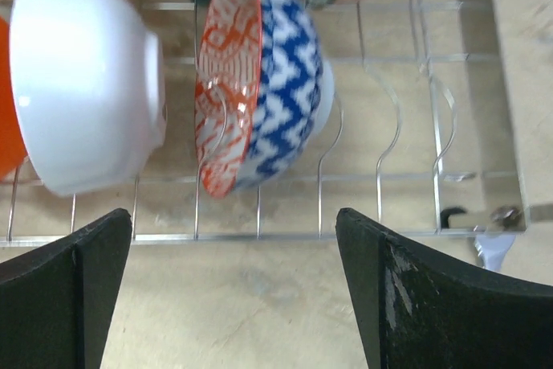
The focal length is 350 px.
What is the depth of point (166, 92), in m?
0.28
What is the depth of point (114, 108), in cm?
14.9
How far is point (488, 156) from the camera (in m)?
0.22
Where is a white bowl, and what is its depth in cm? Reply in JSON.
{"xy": [85, 51], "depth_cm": 14.1}
